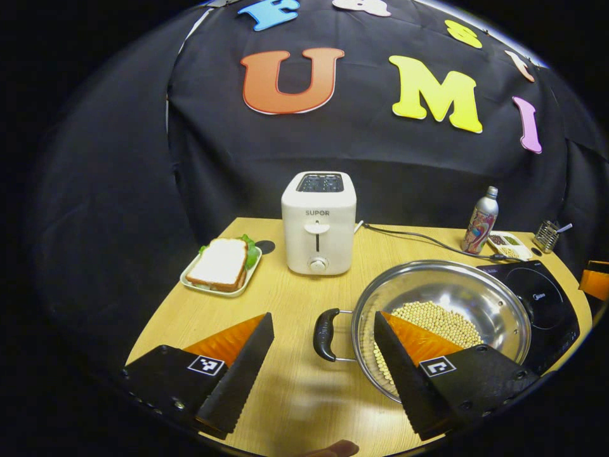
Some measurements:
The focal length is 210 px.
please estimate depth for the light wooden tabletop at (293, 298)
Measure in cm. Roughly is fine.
30 centimeters.
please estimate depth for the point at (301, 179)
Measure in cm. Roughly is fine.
40 centimeters.
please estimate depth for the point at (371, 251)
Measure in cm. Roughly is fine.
41 centimeters.
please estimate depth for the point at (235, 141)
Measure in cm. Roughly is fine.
54 centimeters.
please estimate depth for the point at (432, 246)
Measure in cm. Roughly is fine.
42 centimeters.
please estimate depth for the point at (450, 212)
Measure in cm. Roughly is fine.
60 centimeters.
